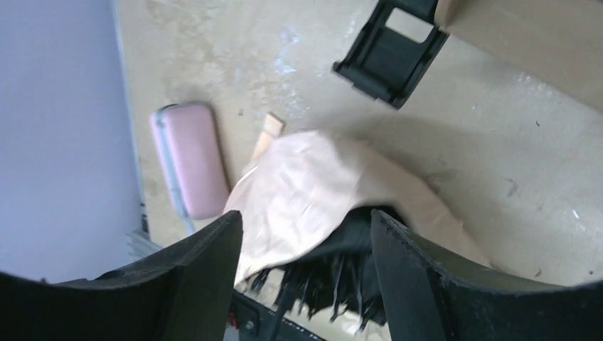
Input: Please estimate how far point (x=338, y=120) lies from point (x=444, y=74). I need it in metres. Roughly is fine.
Output: 0.13
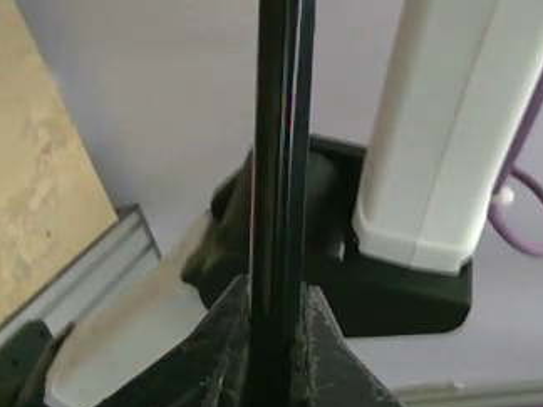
Input: Please estimate how far point (x=133, y=392) lies from point (x=352, y=399). I need it in metres. Roughly is fine.
Output: 0.03
